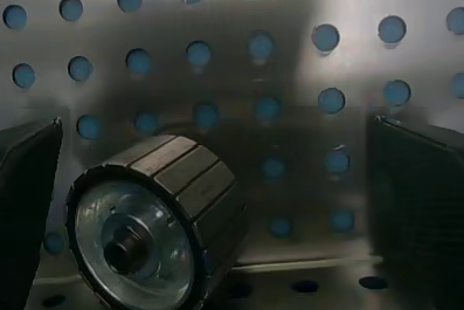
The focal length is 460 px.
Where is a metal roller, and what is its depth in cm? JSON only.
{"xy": [157, 215], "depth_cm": 9.0}
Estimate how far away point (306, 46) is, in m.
0.103
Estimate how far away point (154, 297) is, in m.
0.094
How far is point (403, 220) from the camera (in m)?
0.085
